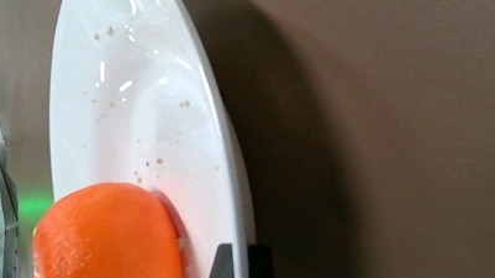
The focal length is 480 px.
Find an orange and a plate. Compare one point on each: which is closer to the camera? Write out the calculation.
Orange: at (106, 246), depth ≈ 19.5 cm
Plate: at (138, 117), depth ≈ 25.4 cm
Depths: 19.5 < 25.4
Closer to the camera: orange
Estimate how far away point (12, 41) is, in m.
0.538
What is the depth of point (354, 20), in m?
0.140
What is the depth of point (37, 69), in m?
0.451
